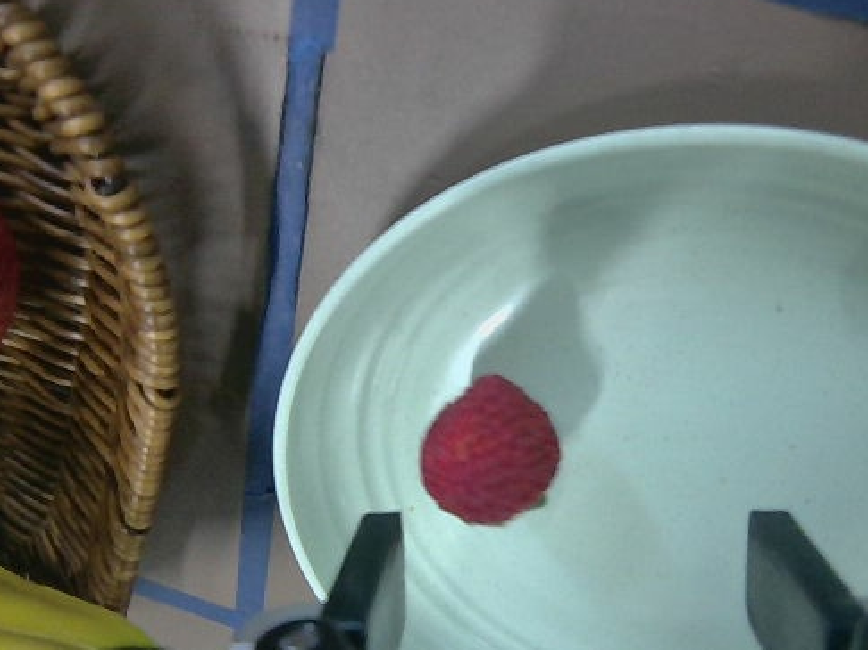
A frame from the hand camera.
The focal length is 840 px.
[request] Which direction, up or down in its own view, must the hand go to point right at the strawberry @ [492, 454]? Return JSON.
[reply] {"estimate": "up"}
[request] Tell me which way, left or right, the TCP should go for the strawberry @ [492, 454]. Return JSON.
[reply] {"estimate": "left"}
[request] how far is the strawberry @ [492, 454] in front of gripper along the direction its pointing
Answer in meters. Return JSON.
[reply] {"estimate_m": 0.023}
